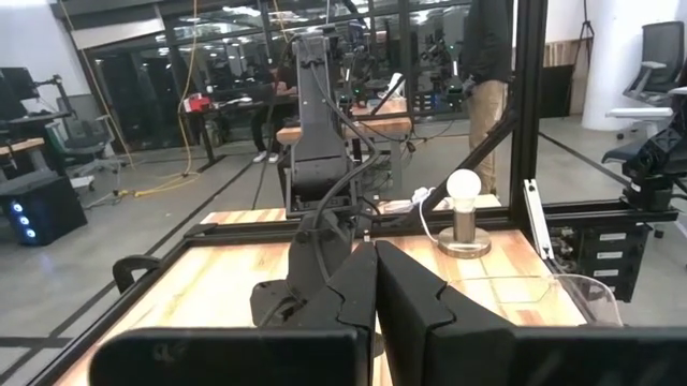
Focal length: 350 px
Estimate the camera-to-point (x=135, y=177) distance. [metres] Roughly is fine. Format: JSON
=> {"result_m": 4.8}
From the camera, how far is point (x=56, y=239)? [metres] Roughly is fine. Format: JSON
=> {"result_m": 3.3}
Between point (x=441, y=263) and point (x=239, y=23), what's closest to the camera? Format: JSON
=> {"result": "point (x=441, y=263)"}
